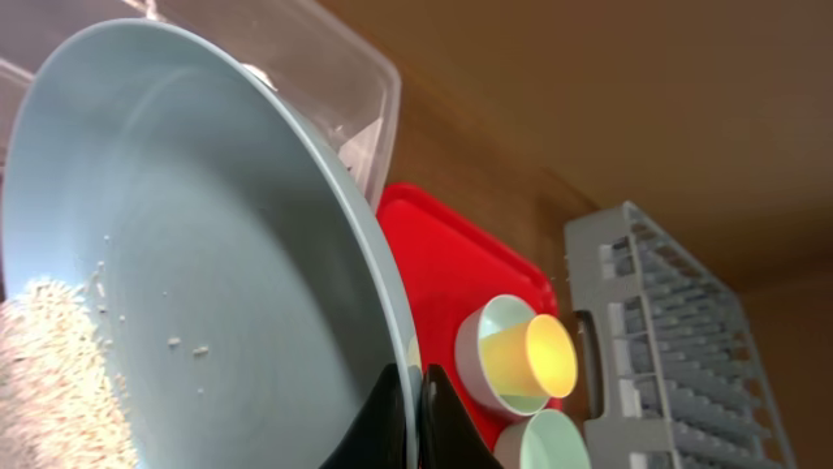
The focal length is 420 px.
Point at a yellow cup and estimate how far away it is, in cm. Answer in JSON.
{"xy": [527, 353], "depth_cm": 38.2}
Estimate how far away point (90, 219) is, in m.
0.15
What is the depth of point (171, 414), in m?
0.15
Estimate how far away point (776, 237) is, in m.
0.86
